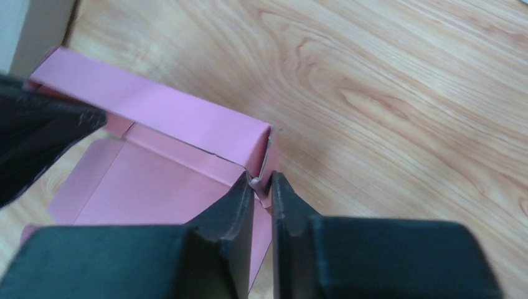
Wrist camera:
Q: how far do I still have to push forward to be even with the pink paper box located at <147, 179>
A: 25 millimeters
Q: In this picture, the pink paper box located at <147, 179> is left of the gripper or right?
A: left
